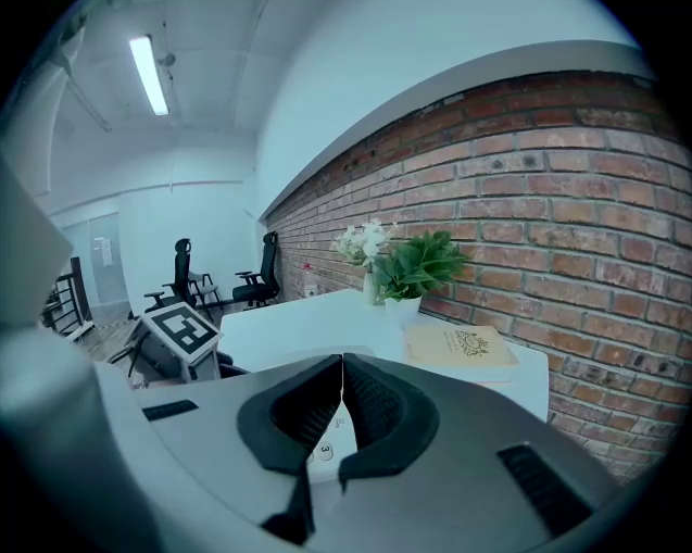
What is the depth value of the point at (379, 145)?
55.6 cm
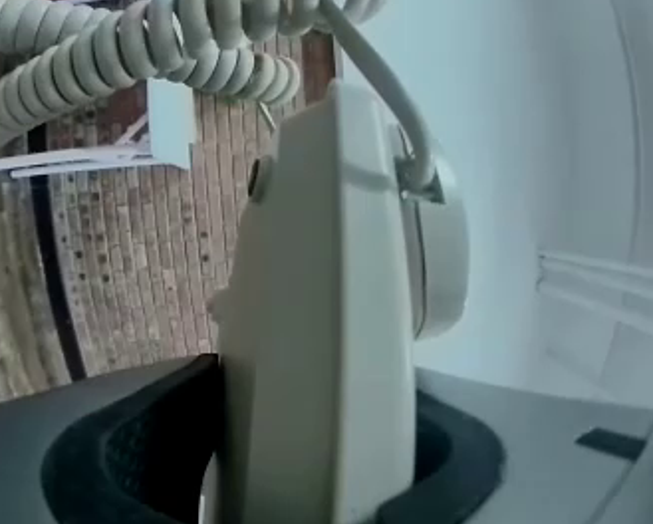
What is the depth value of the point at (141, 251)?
116.0 cm
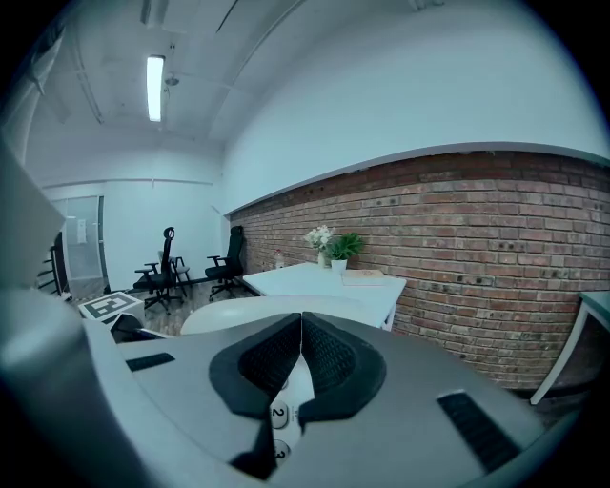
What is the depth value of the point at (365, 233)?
90.3 cm
